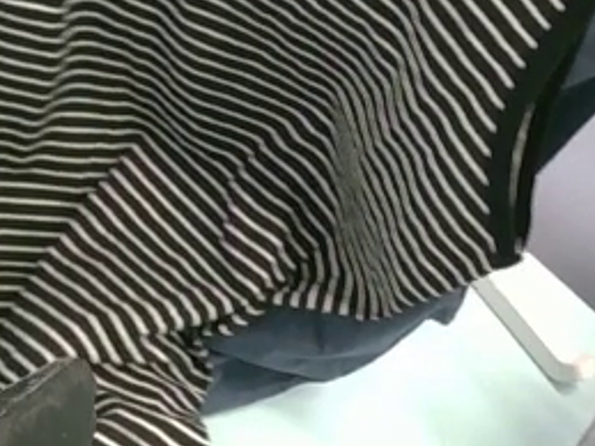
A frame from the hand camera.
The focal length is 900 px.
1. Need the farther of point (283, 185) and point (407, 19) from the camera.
point (283, 185)
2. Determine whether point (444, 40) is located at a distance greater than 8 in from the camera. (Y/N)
Y.
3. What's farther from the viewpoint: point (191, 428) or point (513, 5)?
point (191, 428)
